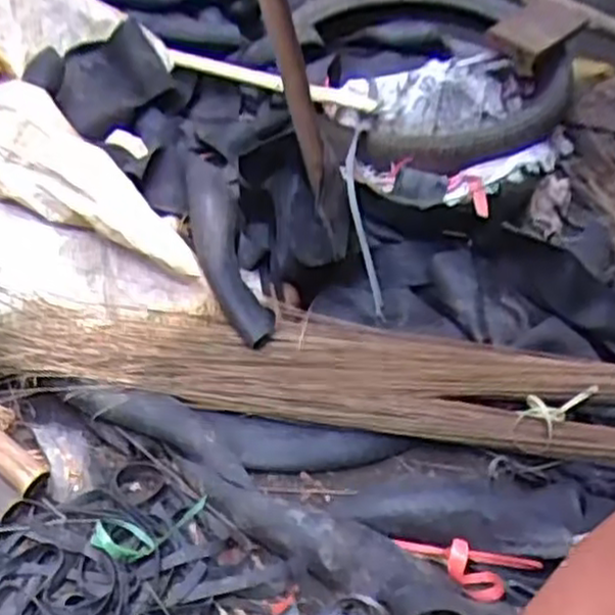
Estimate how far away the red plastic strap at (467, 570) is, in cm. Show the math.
Endpoints: (394, 540), (542, 568)
Physical size ≈ 15.8 cm
Size in the image = sqrt((542 - 394)^2 + (568 - 540)^2) = 151 px
Focal length ≈ 780 px
Depth = focal length * physical size / size in the image = 780 * 15.8 / 151 = 81.6 cm
